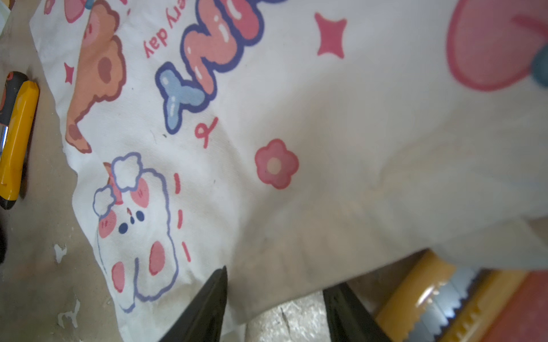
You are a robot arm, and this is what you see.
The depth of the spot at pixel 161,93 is 0.122 m.
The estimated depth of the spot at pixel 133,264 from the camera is 0.138 m.
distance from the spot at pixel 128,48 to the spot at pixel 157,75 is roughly 0.032 m
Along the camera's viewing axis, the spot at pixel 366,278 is 0.094 m out.
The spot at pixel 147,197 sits 0.130 m from the camera.
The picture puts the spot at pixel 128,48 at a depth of 0.128 m.
